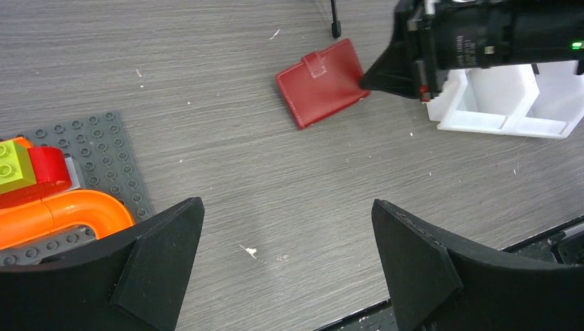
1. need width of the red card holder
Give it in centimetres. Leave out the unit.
10.3
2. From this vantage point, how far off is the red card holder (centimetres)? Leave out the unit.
37.0
